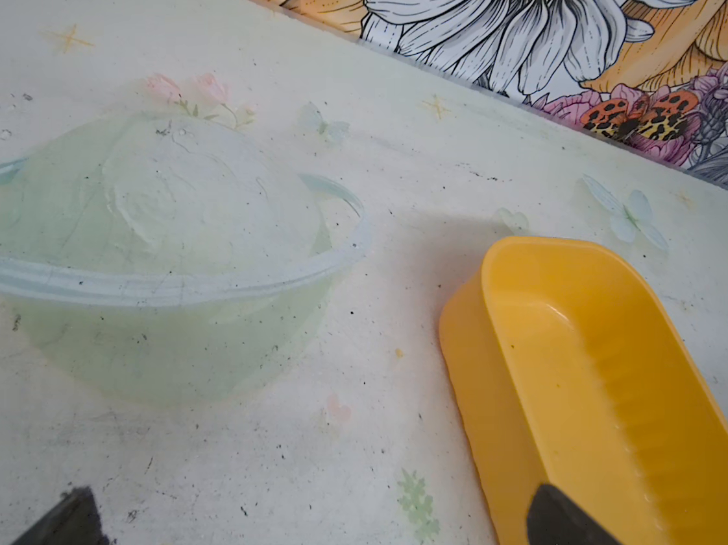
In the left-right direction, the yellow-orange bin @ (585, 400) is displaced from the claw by 21 centimetres to the right.
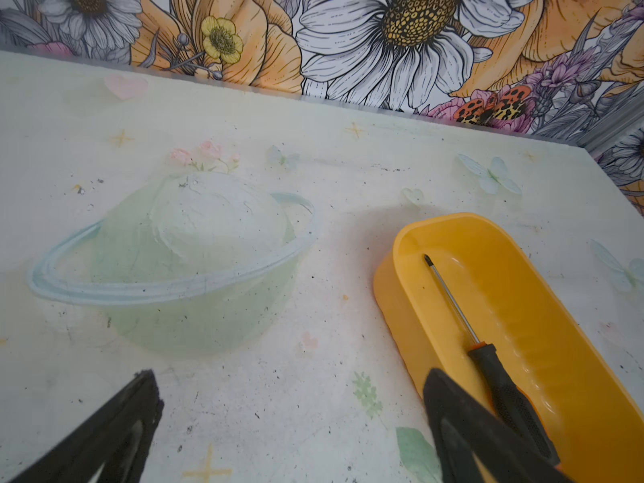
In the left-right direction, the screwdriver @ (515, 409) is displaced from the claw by 20 centimetres to the right.
